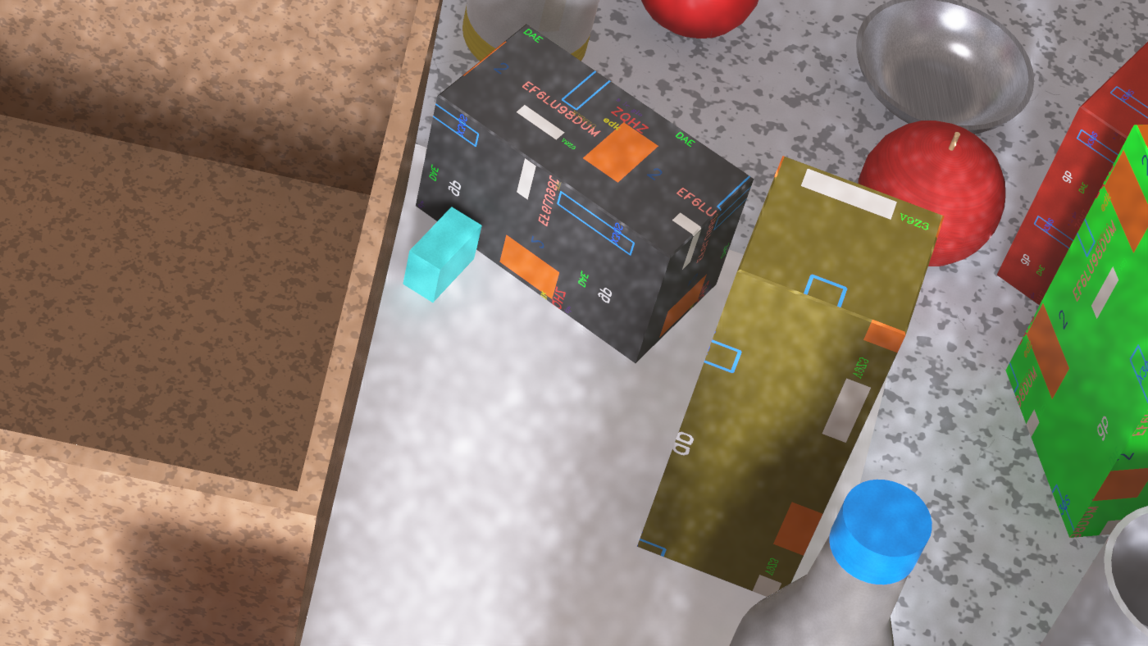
Along the camera's viewing axis, the box at (582, 190) is 107.7 cm out.
Between the box at (582, 190) and the bowl at (944, 64), the distance is 28.5 cm.
Between the bowl at (944, 64) and the block at (442, 254), the object deeper in the scene is the bowl.
